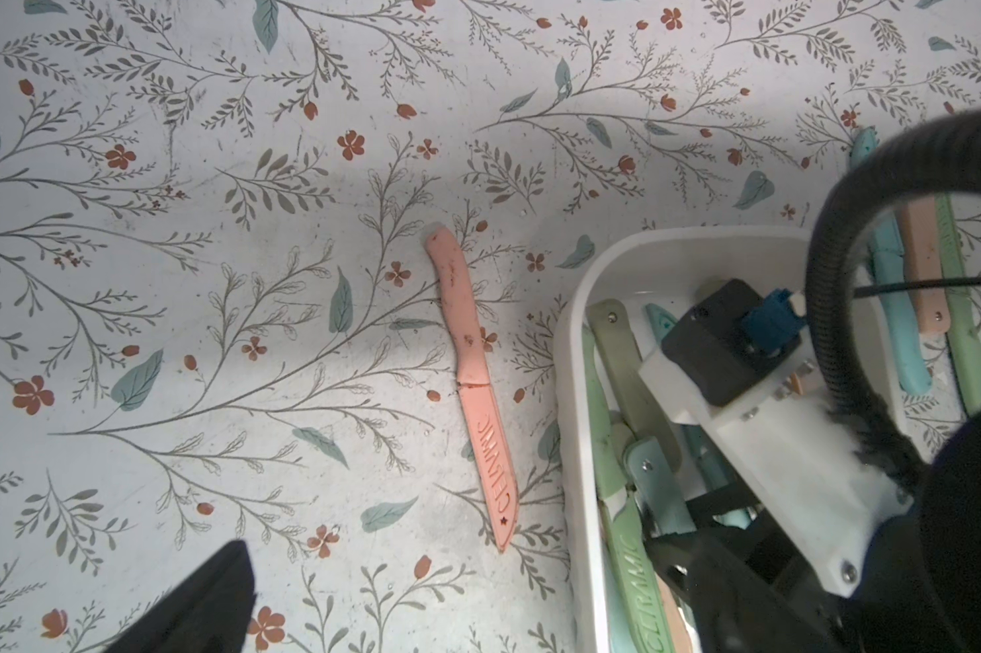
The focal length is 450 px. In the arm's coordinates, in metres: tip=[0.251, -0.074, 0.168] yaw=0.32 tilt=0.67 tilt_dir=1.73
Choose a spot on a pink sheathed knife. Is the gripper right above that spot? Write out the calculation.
Pink sheathed knife: pixel (492, 455)
Going straight down, the gripper lands at: (430, 463)
Gap right in the picture ≈ 0.034 m
Gap up in the picture ≈ 0.004 m
Picture right, in the arm's axes = (cos(yaw), sin(yaw)) = (cos(0.32), sin(0.32)) = (0.949, 0.315)
Picture up, in the arm's axes = (-sin(yaw), cos(yaw)) = (-0.315, 0.949)
Move = gap right * picture right + gap up * picture up = 0.034 * (0.949, 0.315) + 0.004 * (-0.315, 0.949) = (0.031, 0.015) m
Target = tip + move = (0.251, -0.074) + (0.031, 0.015) = (0.282, -0.059) m
Length of the move = sqrt(0.031^2 + 0.015^2) = 0.034 m
Lined up (within 0.02 m)? 0.034 >= 0.02, so no
